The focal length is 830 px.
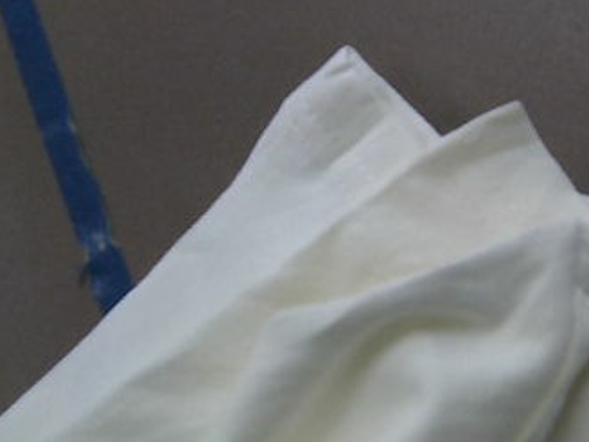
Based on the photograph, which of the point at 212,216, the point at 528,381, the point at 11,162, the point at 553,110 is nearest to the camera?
the point at 528,381

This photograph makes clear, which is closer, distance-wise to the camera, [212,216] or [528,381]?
[528,381]

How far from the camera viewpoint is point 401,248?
17.7 cm

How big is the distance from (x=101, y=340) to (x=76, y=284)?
1.9 cm

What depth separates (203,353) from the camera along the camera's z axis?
0.185 meters

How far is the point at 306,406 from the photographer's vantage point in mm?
172

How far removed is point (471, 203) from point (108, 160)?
3.68 inches

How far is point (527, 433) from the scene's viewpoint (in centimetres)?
15.8

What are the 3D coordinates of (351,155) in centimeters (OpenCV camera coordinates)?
(1.3, -1.5, 19.0)

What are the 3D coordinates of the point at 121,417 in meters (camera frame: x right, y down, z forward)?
(-0.038, 0.043, 0.186)

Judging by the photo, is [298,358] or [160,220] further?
[160,220]

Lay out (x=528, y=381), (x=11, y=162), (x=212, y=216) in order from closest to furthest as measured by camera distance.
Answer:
(x=528, y=381) → (x=212, y=216) → (x=11, y=162)

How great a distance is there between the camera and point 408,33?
0.644 feet

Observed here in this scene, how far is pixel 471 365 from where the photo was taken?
0.527 feet

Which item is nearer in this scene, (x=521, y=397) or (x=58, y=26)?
(x=521, y=397)

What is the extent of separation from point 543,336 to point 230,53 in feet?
0.343

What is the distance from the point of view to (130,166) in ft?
0.703

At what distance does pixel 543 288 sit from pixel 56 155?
0.419 feet

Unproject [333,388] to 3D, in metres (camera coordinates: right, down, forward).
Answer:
(0.008, 0.035, 0.171)

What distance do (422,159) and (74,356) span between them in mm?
94

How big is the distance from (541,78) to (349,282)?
6.2 centimetres

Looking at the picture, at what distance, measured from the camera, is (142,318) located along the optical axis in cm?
19.7

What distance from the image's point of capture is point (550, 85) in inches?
7.12
